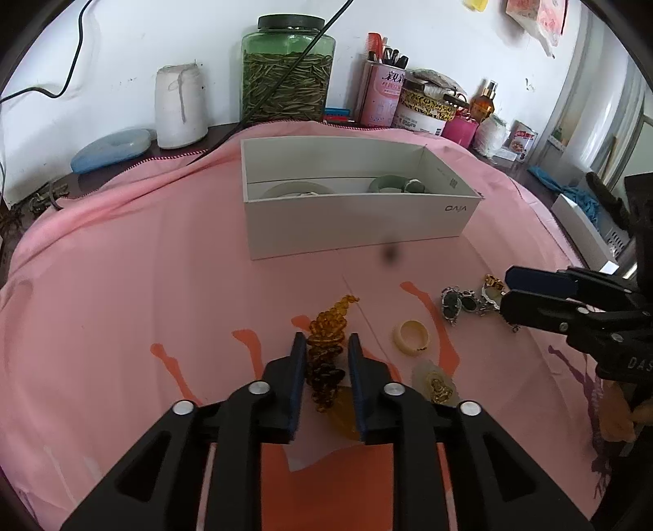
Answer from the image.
The green jar @ [287, 70] and the white box @ [354, 223]: which of them is farther from the lens?
[1] the white box
[2] the green jar
[2]
Tell me the distance from the viewpoint to the spot at [330, 98].
[1] 342 mm
[2] 166 mm
[1]
Q: distance between the green jar @ [287, 70] and the pink pen holder @ [379, 94]?
[1] 46 mm
[2] 288 mm
[3] 156 mm
[4] 85 mm
[3]
Tell me the distance between the gold-and-white pendant @ [436, 386] and the spot at [330, 98].
[1] 426 mm
[2] 286 mm
[1]
depth of the white jug @ [179, 105]
[1] 950 mm
[2] 448 mm
[3] 212 mm
[4] 100 mm
[3]
Tell me the distance between the white jug @ [179, 105] and the spot at [198, 161].
[1] 52 mm
[2] 113 mm
[2]
Range to the gold-and-white pendant @ [436, 386]?
[1] 81 mm
[2] 123 mm
[2]
